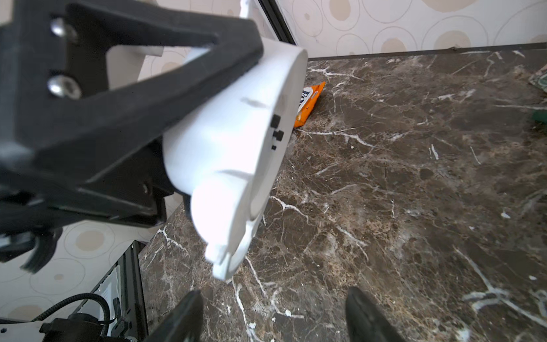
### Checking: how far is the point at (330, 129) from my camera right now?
17.5 inches.

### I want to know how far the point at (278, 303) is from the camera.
12.0 inches.

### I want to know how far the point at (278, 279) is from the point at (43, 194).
11.9 inches.

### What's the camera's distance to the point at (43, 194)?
2.8 inches.

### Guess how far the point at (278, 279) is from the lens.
12.8 inches.

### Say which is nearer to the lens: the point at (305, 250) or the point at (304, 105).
The point at (305, 250).

